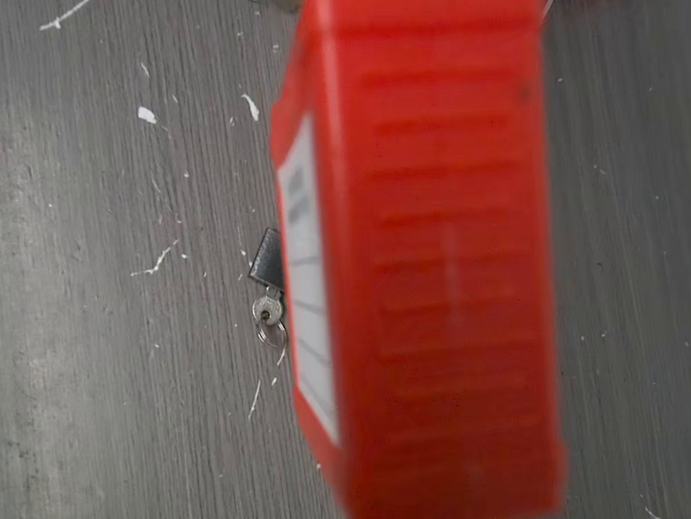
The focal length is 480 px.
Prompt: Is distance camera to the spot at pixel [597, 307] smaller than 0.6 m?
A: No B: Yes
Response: B

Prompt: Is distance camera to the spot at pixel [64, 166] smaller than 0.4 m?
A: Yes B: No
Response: A

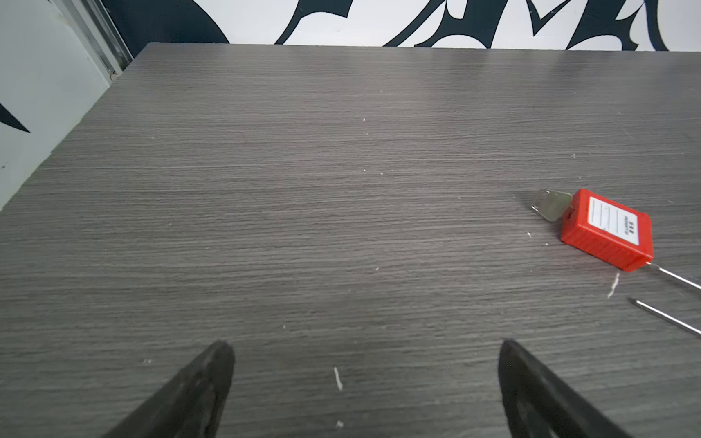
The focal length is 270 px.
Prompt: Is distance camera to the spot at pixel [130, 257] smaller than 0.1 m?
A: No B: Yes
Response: A

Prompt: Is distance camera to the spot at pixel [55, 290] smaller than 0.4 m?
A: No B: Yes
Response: B

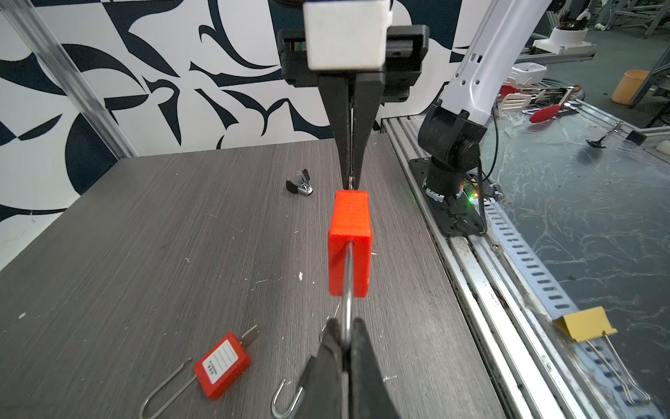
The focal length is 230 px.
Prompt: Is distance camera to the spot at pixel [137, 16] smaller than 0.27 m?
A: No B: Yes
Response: A

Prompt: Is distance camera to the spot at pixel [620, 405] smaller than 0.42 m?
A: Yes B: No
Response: A

